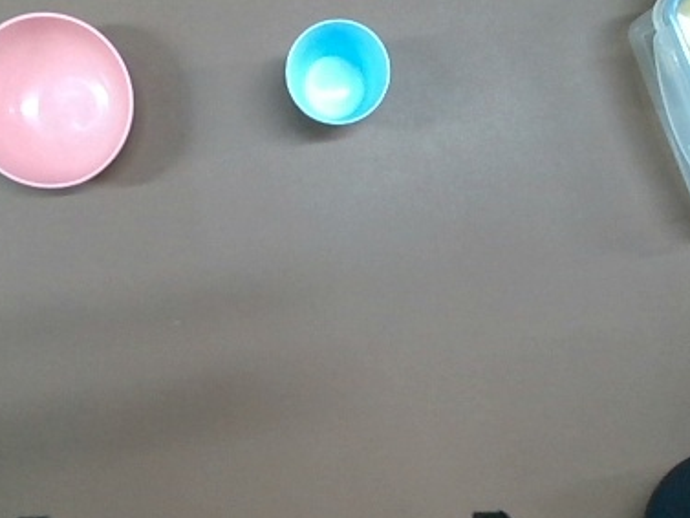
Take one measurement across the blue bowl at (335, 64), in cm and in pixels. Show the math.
Physical size ≈ 8.1 cm
Opposite edges: (301, 35), (374, 107)
Apparent size = √((374 - 301)² + (107 - 35)²) = 103 px
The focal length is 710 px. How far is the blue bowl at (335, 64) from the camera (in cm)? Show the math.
Distance from the camera = focal length × physical size / apparent size = 710 × 8.1 / 103 = 55.8 cm
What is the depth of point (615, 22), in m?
0.596
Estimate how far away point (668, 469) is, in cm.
63.7
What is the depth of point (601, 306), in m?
0.621
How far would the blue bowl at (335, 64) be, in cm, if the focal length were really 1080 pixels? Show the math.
Distance from the camera = focal length × physical size / apparent size = 1080 × 8.1 / 103 = 84.9 cm
